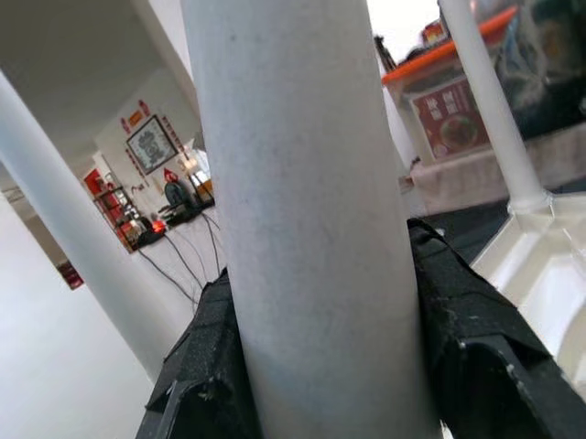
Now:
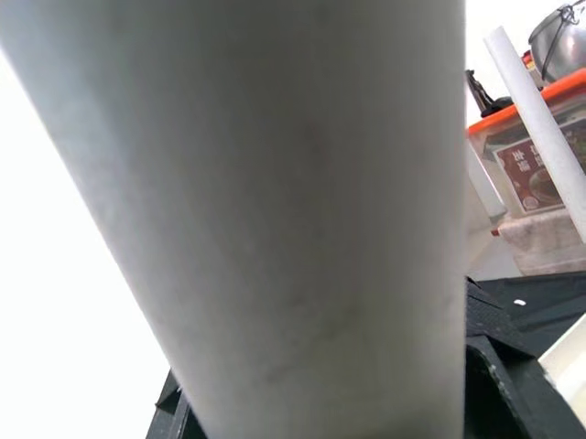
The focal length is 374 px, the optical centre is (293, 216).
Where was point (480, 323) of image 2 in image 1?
on the gripper
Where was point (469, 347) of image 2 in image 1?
on the gripper
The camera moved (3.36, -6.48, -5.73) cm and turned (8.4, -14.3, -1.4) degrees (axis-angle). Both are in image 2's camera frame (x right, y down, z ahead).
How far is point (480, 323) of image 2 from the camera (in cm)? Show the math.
In image 1: it moves with the camera, so can't triangulate
Depth ≈ 7.2 cm
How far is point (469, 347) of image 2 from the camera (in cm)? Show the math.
In image 1: it moves with the camera, so can't triangulate
Depth ≈ 6.9 cm
